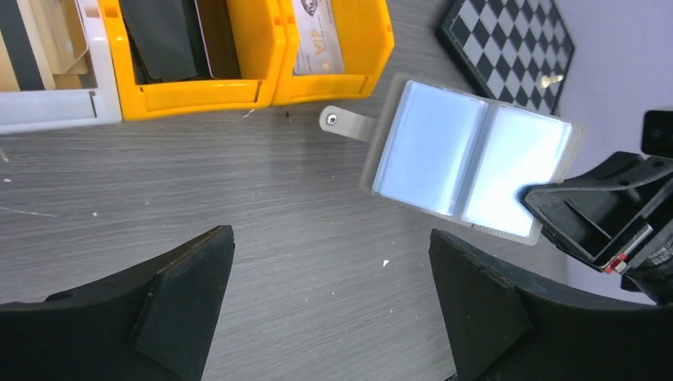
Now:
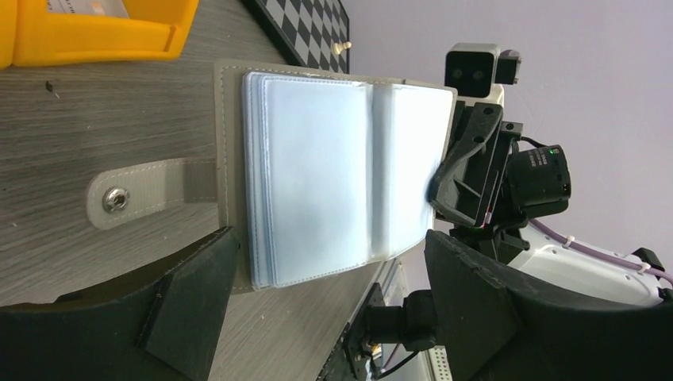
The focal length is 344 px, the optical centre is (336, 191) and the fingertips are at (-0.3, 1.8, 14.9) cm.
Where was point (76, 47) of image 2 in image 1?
[304, 93]
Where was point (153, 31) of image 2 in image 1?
[354, 80]
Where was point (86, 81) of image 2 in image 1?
[308, 111]
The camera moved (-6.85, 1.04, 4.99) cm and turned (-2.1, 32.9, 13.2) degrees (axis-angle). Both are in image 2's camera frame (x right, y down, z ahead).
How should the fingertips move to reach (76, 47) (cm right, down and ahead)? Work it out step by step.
Same point in image 1: (304, 93)
Lens distortion: small
With the camera's turn undone = (304, 93) rotated by (2.1, -32.9, -13.2) degrees = (31, 89)
Shift in x = 31 - 76 = -45 px
Pixels from centre = 31 - 336 = -305 px
Depth = (focal length * move right - pixels from centre * move ahead) / shift = (344 * (-6.85) - (-305) * 4.99) / (-45) = (-2356.4 - (-1521.95)) / (-45) = -834.45 / (-45) = 18.5 cm
Right of the camera ≈ -14.1 cm
Down from the camera ≈ -7.9 cm
From the fingertips = (right, down, depth) - fingertips = (-14.1, -7.9, 18.5) - (-0.3, 1.8, 14.9) = (-13.8, -9.7, 3.6) cm
Between the fingers? no
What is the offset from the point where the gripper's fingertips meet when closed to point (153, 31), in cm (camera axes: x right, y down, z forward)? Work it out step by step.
Same point in image 1: (354, 80)
Lens distortion: small
With the camera's turn undone = (354, 80) rotated by (2.1, -32.9, -13.2) degrees = (103, 69)
Shift in x = 103 - 153 = -50 px
Pixels from centre = 103 - 336 = -233 px
Depth = (focal length * move right - pixels from centre * move ahead) / shift = (344 * (-6.85) - (-233) * 4.99) / (-50) = (-2356.4 - (-1162.67)) / (-50) = -1193.73 / (-50) = 23.9 cm
Right of the camera ≈ -12.8 cm
Down from the camera ≈ -11.3 cm
From the fingertips = (right, down, depth) - fingertips = (-12.8, -11.3, 23.9) - (-0.3, 1.8, 14.9) = (-12.5, -13.1, 9.0) cm
Between the fingers? no
